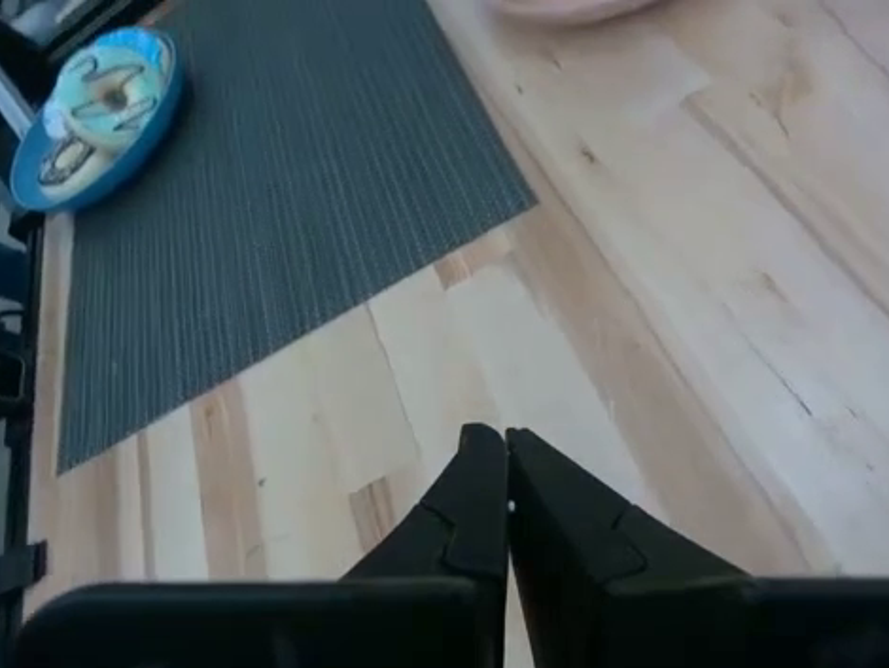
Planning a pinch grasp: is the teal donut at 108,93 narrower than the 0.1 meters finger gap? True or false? True.
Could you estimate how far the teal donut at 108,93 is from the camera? About 496 millimeters.
